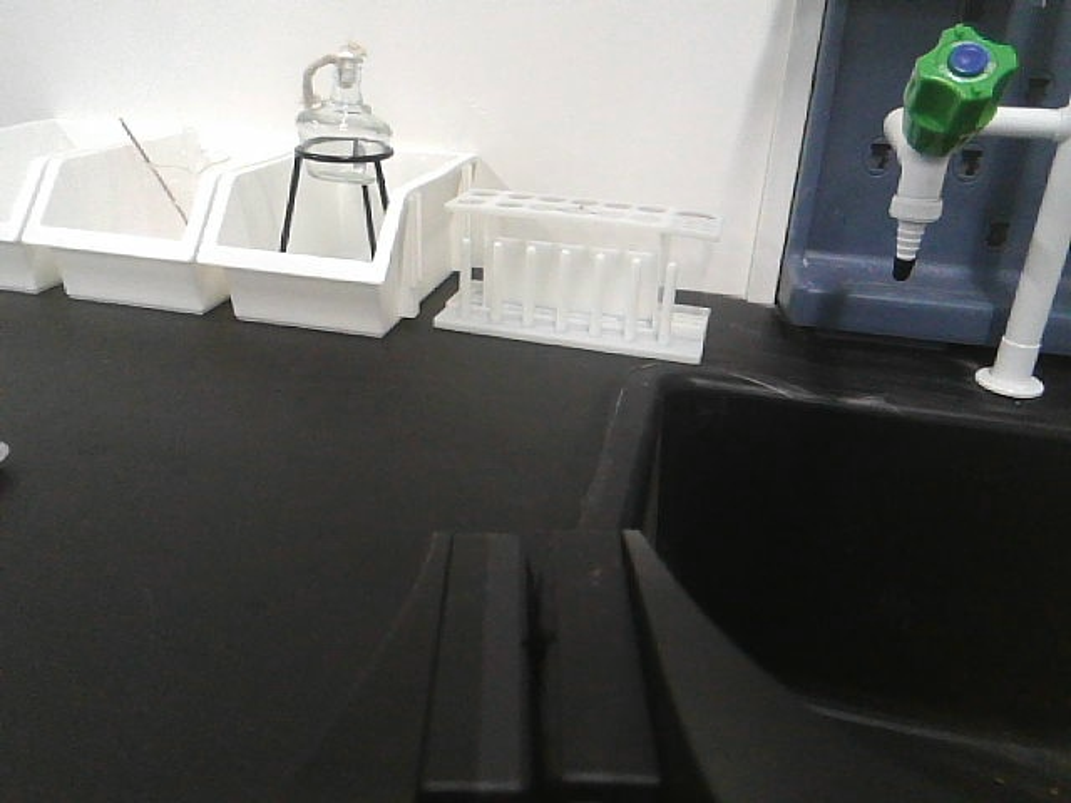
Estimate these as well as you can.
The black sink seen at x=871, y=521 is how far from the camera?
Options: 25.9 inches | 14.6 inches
25.9 inches
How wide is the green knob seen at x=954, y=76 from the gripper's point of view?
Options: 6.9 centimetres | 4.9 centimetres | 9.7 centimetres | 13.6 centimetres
4.9 centimetres
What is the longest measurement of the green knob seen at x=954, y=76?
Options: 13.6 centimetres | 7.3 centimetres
7.3 centimetres
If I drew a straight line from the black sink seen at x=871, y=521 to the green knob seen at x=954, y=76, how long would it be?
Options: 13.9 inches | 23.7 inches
13.9 inches
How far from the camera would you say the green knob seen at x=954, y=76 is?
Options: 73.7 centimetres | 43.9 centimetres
43.9 centimetres
